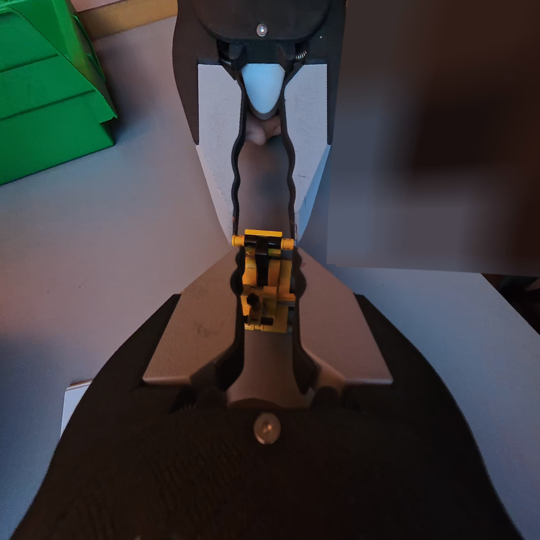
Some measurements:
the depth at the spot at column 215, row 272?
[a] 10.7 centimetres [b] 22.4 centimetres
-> a
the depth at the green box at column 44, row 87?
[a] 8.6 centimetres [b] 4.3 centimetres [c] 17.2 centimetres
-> c
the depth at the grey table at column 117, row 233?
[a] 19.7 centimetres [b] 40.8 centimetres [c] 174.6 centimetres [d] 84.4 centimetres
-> a
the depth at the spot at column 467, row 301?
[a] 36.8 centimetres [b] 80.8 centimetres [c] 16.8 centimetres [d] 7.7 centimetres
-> c
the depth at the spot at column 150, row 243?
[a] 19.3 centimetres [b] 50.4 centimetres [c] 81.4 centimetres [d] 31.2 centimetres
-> a
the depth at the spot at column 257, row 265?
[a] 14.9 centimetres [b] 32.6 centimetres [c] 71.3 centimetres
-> a
